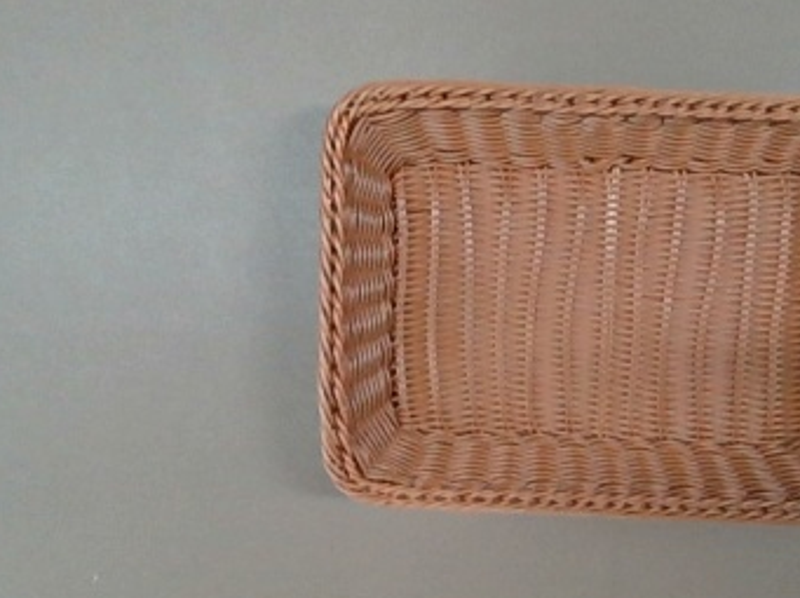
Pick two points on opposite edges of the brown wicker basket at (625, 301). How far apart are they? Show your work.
Physical size ≈ 24.5 cm
Opposite edges: (609, 511), (628, 89)
Size in the image = √((628 − 609)² + (511 − 89)²) = 422 px
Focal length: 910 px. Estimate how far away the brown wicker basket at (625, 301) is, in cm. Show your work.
Distance = focal length × physical size ÷ size in the image = 910 × 24.5 ÷ 422 = 52.8 cm
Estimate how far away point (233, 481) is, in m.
0.602
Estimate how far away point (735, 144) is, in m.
0.543
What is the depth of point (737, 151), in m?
0.548
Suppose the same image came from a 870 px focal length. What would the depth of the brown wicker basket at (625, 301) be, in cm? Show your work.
Distance = focal length × physical size ÷ size in the image = 870 × 24.5 ÷ 422 = 50.5 cm
